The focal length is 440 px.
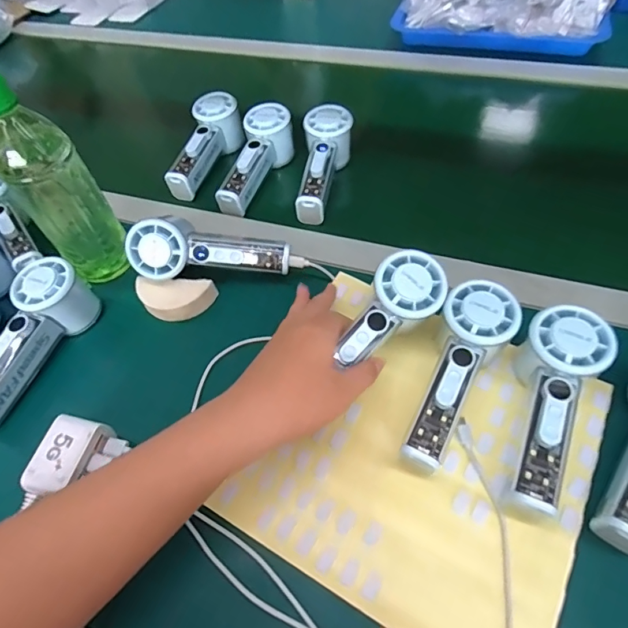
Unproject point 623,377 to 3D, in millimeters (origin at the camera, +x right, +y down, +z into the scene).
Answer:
(251, 52, 359)

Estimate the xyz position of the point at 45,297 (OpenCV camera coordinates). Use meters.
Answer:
(-0.238, -0.015, 0.393)

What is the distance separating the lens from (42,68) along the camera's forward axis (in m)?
1.390

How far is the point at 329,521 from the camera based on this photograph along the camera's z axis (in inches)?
12.54

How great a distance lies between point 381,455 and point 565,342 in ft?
0.523

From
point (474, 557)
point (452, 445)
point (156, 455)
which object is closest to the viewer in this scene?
point (156, 455)

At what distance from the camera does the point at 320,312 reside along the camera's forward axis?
356 mm

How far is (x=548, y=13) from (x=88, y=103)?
63.15 inches

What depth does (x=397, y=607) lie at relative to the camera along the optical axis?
0.935ft

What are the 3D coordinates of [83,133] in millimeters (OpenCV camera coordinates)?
(-922, -724, 1771)

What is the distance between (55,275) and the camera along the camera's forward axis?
0.401 meters

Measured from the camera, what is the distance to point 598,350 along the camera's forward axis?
323 mm

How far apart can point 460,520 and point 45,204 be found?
0.429m

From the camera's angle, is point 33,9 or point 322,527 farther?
point 33,9

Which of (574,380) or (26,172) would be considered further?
(26,172)

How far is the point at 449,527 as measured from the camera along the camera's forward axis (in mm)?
310

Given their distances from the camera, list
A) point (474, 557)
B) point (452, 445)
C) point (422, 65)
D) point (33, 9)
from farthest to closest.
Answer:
point (33, 9)
point (422, 65)
point (452, 445)
point (474, 557)

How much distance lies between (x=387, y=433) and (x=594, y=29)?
2.324 feet

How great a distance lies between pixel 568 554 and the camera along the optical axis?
0.297m

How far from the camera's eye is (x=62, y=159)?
373mm

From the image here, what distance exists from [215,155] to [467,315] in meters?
0.394

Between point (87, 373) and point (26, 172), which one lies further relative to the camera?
point (87, 373)

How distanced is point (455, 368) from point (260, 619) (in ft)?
0.773
